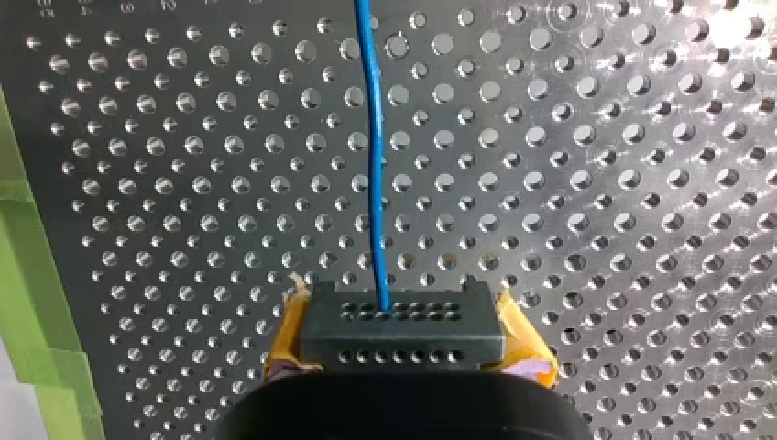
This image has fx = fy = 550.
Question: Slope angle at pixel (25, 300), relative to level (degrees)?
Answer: 0

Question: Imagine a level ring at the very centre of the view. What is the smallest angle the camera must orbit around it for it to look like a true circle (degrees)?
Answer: 22

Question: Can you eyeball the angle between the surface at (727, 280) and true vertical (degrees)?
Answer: 90

